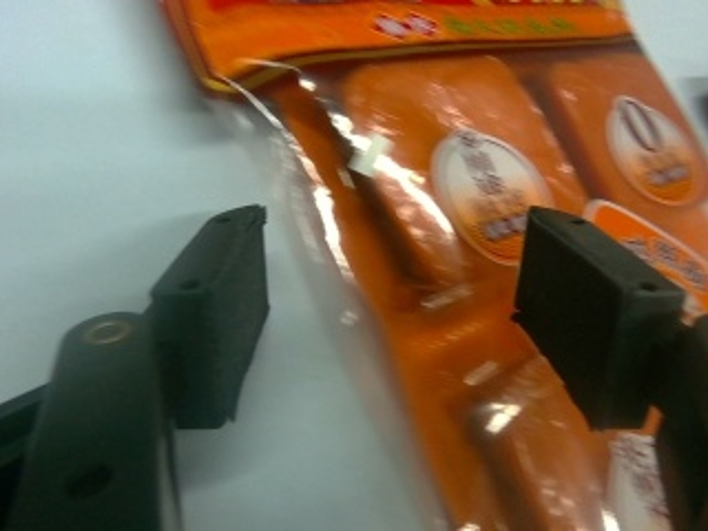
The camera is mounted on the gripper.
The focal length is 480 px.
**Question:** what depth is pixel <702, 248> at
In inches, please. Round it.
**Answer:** 6 inches

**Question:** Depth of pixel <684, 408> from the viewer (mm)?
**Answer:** 66 millimeters

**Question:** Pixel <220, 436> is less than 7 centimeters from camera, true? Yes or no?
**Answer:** No

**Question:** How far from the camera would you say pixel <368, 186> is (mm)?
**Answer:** 108 millimeters

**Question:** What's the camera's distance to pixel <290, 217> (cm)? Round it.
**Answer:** 12 centimeters

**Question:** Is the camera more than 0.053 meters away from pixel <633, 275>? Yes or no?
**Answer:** Yes

